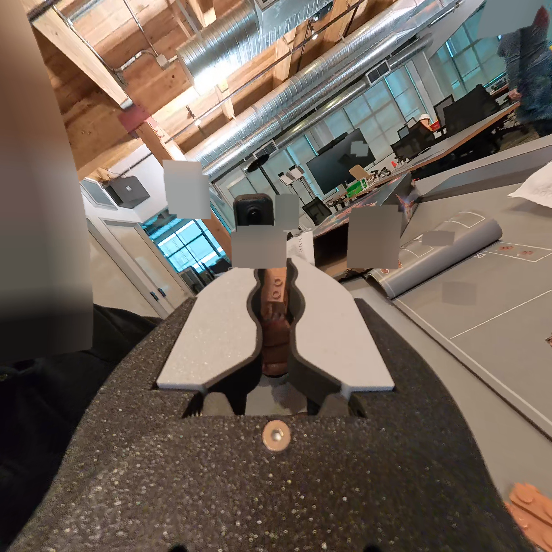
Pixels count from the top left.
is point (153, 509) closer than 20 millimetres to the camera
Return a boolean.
false
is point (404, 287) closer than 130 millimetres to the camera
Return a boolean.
false
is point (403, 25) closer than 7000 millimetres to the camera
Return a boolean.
true
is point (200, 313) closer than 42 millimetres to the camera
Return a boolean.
false
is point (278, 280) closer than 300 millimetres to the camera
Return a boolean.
true
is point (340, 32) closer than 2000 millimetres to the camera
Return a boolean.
false
